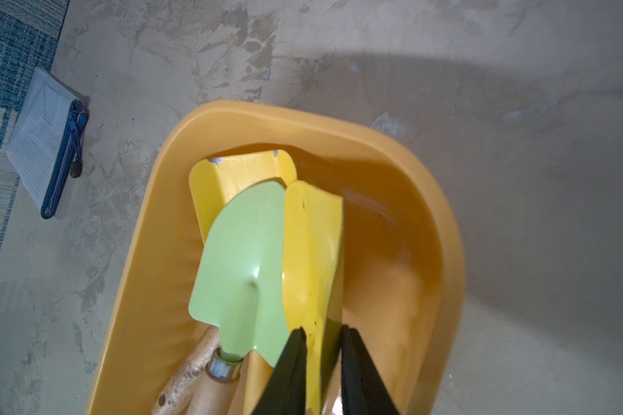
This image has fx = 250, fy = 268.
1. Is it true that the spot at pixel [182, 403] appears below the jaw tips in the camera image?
Yes.
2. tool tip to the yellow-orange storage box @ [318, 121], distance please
3.2 inches.
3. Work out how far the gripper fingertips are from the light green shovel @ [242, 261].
2.9 inches.
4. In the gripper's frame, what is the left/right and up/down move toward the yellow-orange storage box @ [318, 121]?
Left: 0.1 inches, up: 2.8 inches.
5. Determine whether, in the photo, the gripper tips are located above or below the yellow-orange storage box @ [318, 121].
Below.
